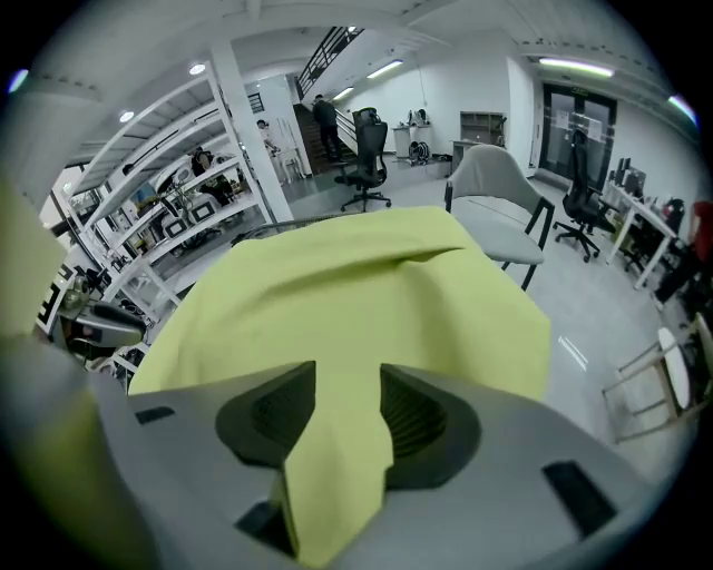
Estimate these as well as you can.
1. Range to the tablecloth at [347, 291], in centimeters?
Around 24.7 centimeters.
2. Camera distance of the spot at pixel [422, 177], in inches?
Approximately 99.7 inches.
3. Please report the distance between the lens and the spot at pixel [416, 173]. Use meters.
It's 2.448 meters away.
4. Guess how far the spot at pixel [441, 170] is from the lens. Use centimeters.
Estimated at 258.9 centimeters.
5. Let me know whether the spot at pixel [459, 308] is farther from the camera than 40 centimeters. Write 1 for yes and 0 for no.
0
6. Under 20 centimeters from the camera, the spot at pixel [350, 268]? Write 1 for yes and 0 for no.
0
